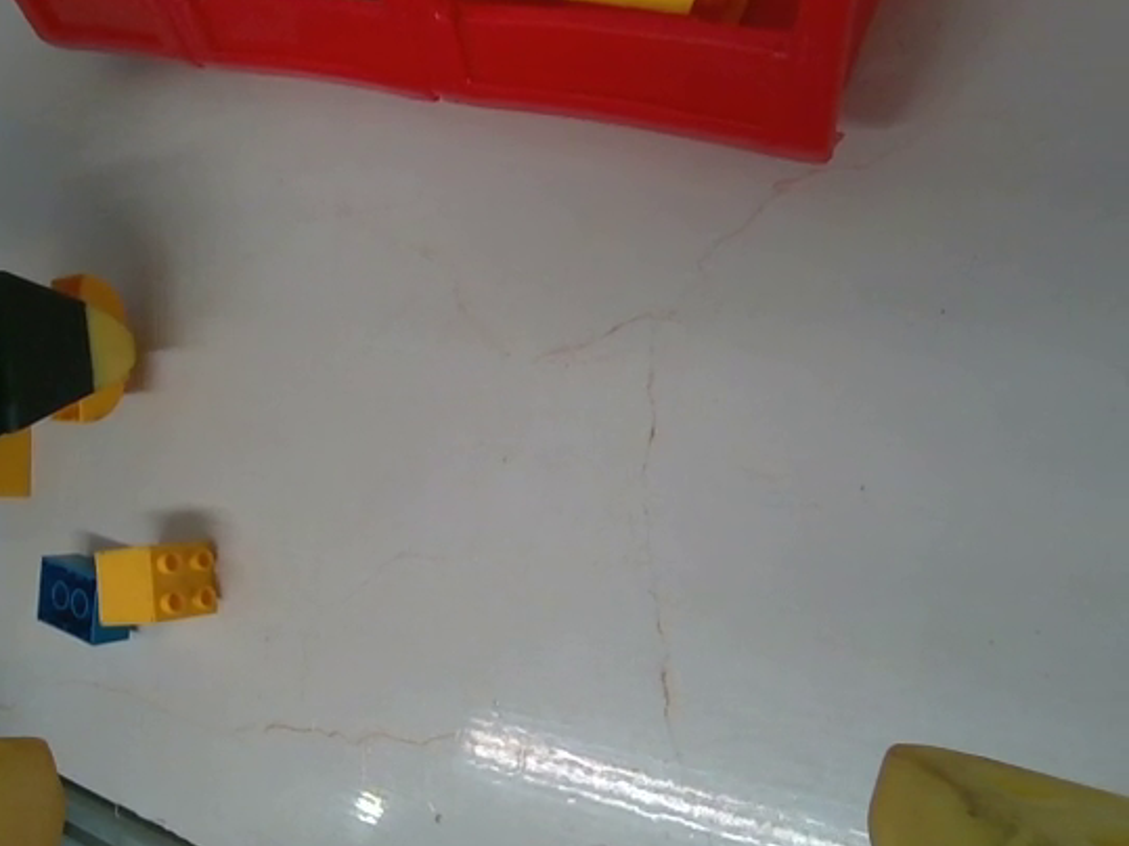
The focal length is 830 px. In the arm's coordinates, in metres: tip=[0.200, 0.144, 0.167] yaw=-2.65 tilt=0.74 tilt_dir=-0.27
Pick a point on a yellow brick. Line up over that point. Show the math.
Yellow brick: at (158, 583)
Going straight down, the gripper lands at: (781, 621)
Offset right in the image ~ -0.234 m
Offset up in the image ~ -0.002 m
Image right, in the arm's axes = (cos(yaw), sin(yaw)) = (cos(-2.65), sin(-2.65)) = (-0.882, -0.472)
Image up, in the arm's axes = (-sin(yaw), cos(yaw)) = (0.472, -0.882)
Move = offset right * image right + offset up * image up = -0.234 * (-0.882, -0.472) + (-0.002) * (0.472, -0.882) = (0.205, 0.112) m
Goal = tip + move = (0.200, 0.144) + (0.205, 0.112) = (0.405, 0.256) m
Distance to move = sqrt(0.205**2 + 0.112**2) = 0.234 m
Lined up already (within 0.02 m)? 0.234 >= 0.02, so no
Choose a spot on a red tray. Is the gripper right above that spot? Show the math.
Red tray: at (759, 80)
Going straight down, the gripper lands at: (781, 621)
Offset right in the image ~ 0.005 m, ignoring height (the point only appears left of the landing spot because of the viewpoint)
Offset up in the image ~ 0.130 m
Image right, in the arm's axes = (cos(yaw), sin(yaw)) = (cos(-2.65), sin(-2.65)) = (-0.882, -0.472)
Image up, in the arm's axes = (-sin(yaw), cos(yaw)) = (0.472, -0.882)
Move = offset right * image right + offset up * image up = 0.005 * (-0.882, -0.472) + 0.130 * (0.472, -0.882) = (0.057, -0.117) m
Goal = tip + move = (0.200, 0.144) + (0.057, -0.117) = (0.257, 0.027) m
Distance to move = sqrt(0.057**2 + (-0.117)**2) = 0.130 m
Lined up (within 0.02 m)? 0.130 >= 0.02, so no
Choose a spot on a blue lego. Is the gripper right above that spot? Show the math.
Blue lego: at (70, 608)
Going straight down, the gripper lands at: (781, 621)
Offset right in the image ~ -0.308 m
Offset up in the image ~ -0.019 m
Image right, in the arm's axes = (cos(yaw), sin(yaw)) = (cos(-2.65), sin(-2.65)) = (-0.882, -0.472)
Image up, in the arm's axes = (-sin(yaw), cos(yaw)) = (0.472, -0.882)
Move = offset right * image right + offset up * image up = -0.308 * (-0.882, -0.472) + (-0.019) * (0.472, -0.882) = (0.263, 0.162) m
Goal = tip + move = (0.200, 0.144) + (0.263, 0.162) = (0.463, 0.306) m
Distance to move = sqrt(0.263**2 + 0.162**2) = 0.309 m
Lined up (within 0.02 m)? 0.309 >= 0.02, so no
